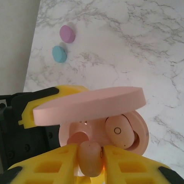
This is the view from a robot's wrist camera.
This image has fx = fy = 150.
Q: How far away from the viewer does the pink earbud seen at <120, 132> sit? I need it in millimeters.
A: Looks like 89 mm.
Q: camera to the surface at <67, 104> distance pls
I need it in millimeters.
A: I'd say 64 mm.
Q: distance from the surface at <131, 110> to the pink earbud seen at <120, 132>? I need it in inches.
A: I'd say 1.2 in.
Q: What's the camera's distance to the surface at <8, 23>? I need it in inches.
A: It's roughly 23.5 in from the lens.
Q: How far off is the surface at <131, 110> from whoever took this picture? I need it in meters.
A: About 0.065 m from the camera.
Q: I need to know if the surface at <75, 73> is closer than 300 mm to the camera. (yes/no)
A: no
